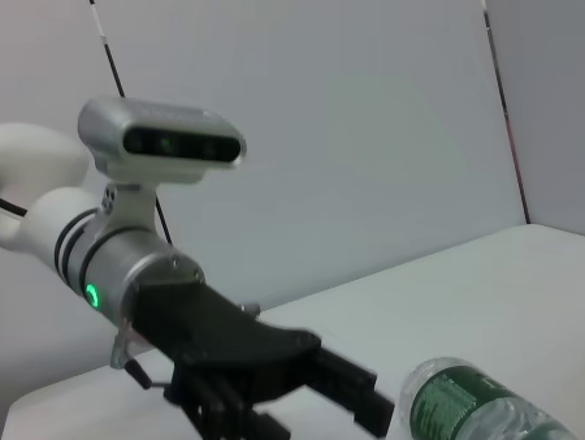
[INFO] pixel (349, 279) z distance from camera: 0.88 m
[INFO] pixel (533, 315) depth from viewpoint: 0.65 m
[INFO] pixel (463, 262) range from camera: 0.83 m
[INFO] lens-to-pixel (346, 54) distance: 0.83 m
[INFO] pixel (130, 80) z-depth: 0.79 m
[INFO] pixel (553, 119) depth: 0.80 m
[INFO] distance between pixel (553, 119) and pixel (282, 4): 0.30 m
